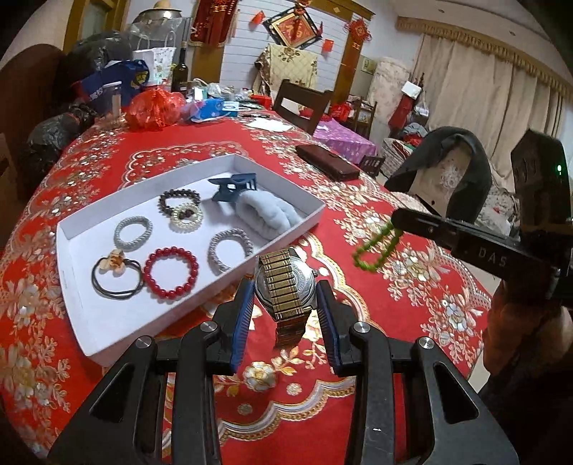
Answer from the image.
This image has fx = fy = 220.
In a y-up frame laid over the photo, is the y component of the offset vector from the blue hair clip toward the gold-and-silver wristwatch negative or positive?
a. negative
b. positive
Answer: a
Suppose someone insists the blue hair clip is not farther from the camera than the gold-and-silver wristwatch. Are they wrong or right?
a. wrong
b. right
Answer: a
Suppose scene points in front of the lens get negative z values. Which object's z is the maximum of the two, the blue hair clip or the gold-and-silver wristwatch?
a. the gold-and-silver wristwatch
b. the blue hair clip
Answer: a
